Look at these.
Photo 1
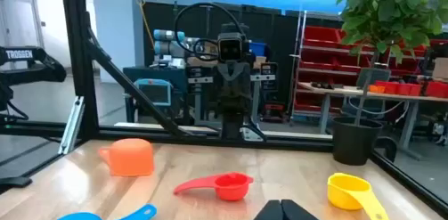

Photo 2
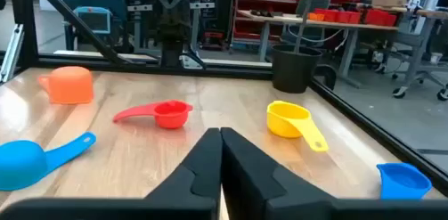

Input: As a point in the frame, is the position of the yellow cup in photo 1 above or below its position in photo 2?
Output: below
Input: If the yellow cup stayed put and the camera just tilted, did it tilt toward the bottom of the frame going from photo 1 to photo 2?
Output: yes
